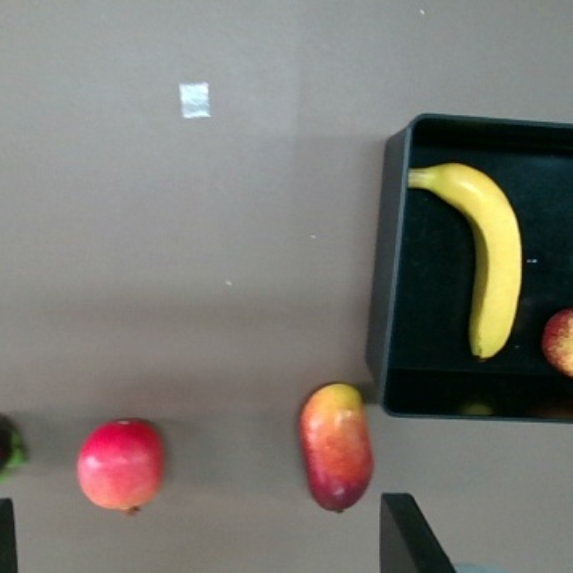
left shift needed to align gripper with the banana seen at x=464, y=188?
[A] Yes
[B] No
[B] No
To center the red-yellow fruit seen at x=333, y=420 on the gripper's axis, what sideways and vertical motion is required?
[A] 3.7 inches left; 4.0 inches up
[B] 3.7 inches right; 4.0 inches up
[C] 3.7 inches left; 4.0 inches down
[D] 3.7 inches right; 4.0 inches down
[D] 3.7 inches right; 4.0 inches down
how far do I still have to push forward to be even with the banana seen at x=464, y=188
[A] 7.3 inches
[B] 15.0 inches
[B] 15.0 inches
